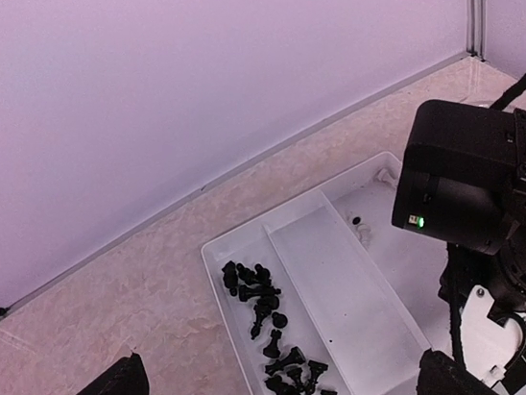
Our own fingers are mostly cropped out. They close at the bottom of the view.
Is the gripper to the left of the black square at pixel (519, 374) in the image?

yes

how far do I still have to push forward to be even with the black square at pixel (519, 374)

0.072 m

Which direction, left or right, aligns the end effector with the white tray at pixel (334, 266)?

right

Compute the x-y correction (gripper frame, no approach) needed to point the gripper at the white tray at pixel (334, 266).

0.065 m to the right, 0.133 m down

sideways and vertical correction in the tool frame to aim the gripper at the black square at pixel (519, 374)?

0.217 m to the right, 0.144 m down

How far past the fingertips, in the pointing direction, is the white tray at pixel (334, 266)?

0.242 m

